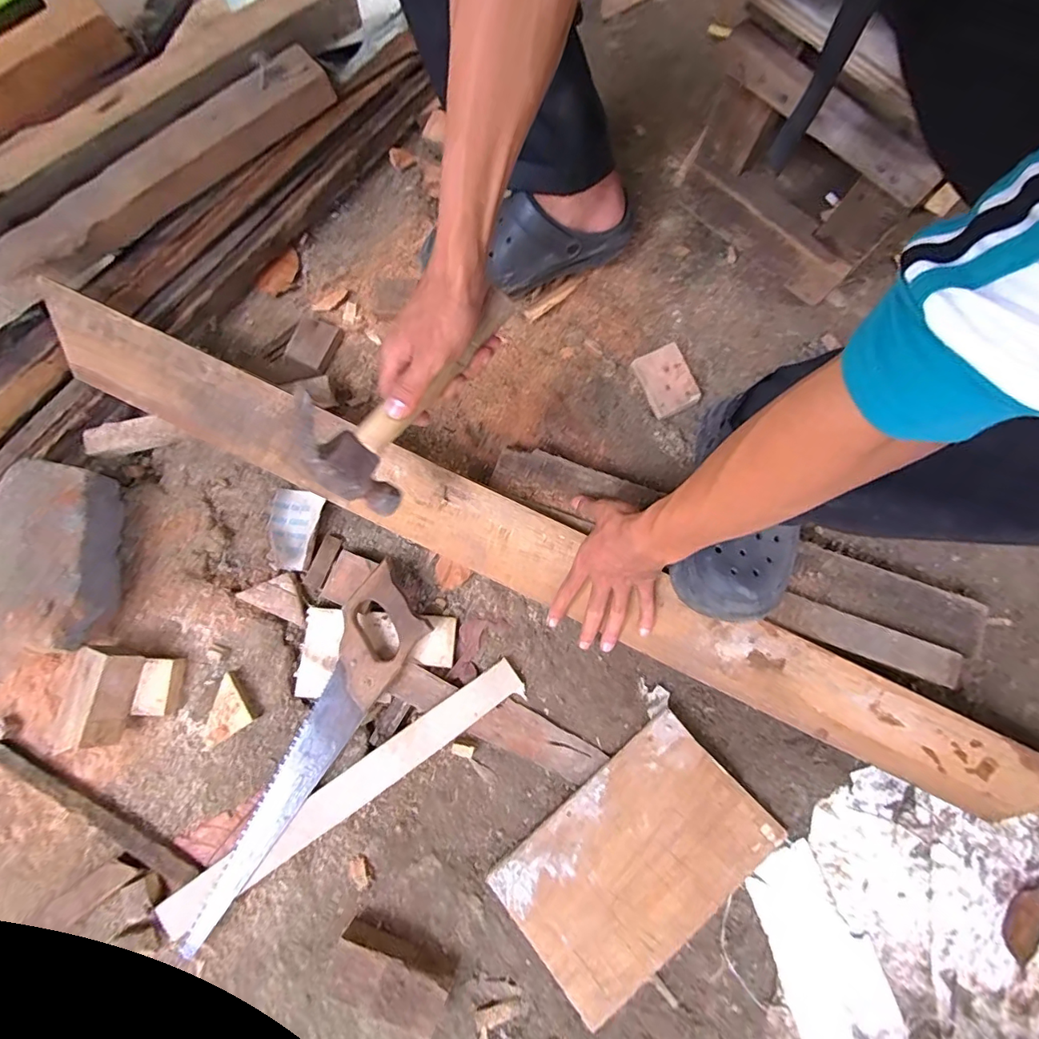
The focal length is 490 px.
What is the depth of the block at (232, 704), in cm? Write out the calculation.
Edges: (235, 674), (208, 747)
Real size ≈ 8.7 cm
Apparent size = √((235 - 208)² + (747 - 674)²) = 78 px
Distance = focal length · real size / apparent size = 490 · 8.7 / 78 = 54.7 cm
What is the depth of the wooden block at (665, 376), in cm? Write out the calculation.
Edges: (651, 351), (681, 411)
Real size ≈ 8.4 cm
Apparent size = √((681 - 651)² + (411 - 351)²) = 67 px
Distance = focal length · real size / apparent size = 490 · 8.4 / 67 = 61.4 cm
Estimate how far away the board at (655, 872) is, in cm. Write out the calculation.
Edges: (539, 958), (731, 775)
Real size ≈ 27.6 cm
Apparent size = √((731 - 539)² + (958 - 775)²) = 265 px
Distance = focal length · real size / apparent size = 490 · 27.6 / 265 = 51.0 cm
